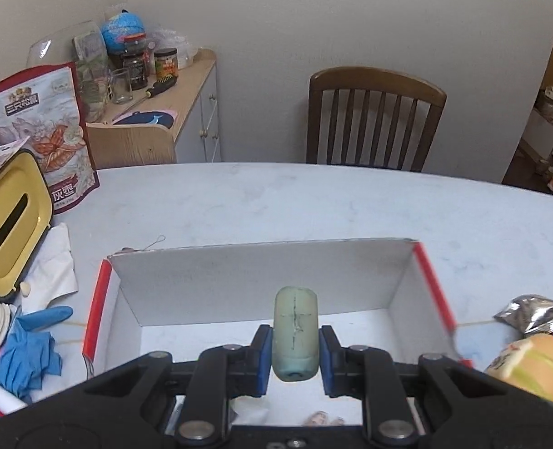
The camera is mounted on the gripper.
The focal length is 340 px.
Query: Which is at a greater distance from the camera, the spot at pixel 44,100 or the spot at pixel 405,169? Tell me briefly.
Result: Looks like the spot at pixel 405,169.
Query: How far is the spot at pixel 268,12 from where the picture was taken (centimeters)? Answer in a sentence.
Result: The depth is 91.6 centimeters.
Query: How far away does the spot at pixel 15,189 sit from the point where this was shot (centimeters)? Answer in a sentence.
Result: It's 34.4 centimeters away.
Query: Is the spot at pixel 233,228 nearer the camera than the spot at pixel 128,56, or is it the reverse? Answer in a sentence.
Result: That would be the spot at pixel 233,228.
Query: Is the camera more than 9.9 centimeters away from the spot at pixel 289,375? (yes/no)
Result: yes
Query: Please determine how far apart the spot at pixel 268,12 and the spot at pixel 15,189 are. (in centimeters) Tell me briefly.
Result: Approximately 89.2 centimeters.
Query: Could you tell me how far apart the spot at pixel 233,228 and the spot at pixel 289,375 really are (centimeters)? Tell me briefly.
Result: 32.5 centimeters
